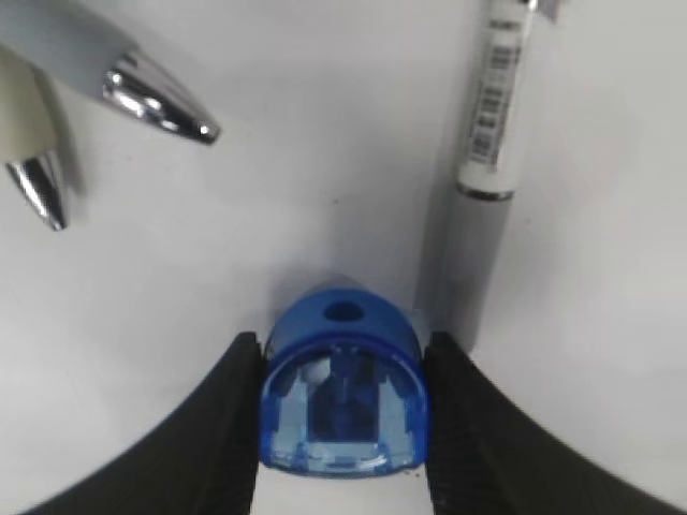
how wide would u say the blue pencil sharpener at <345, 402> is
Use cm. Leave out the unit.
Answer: 3
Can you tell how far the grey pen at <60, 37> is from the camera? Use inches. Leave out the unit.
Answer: 3
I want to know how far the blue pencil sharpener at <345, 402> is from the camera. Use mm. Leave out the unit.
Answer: 103
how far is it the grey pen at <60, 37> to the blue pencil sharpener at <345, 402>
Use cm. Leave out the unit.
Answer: 8
